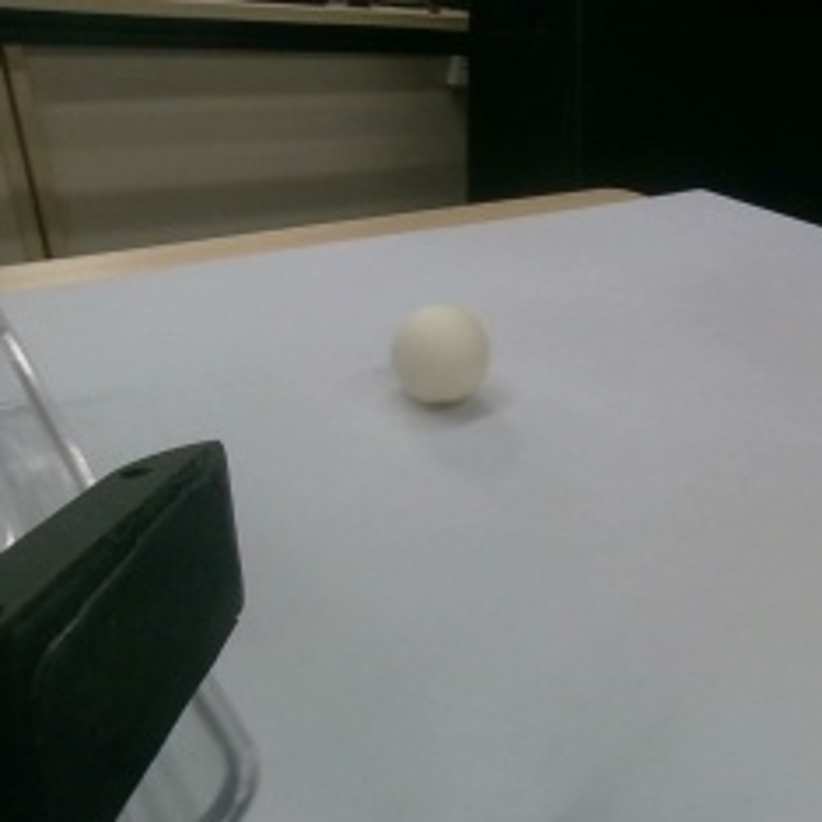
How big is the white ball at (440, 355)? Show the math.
Real span ≈ 3.9 cm
Endpoints: (440, 306), (440, 404)
Apparent span = 404 - 306 = 98 px
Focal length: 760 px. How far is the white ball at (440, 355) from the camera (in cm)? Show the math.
Depth = focal length * real span / apparent span = 760 * 3.9 / 98 = 30.2 cm
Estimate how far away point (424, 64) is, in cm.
164.9
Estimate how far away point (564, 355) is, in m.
0.366
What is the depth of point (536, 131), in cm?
147.0
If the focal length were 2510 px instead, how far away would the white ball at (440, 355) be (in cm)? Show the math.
Depth = focal length * real span / apparent span = 2510 * 3.9 / 98 = 99.9 cm
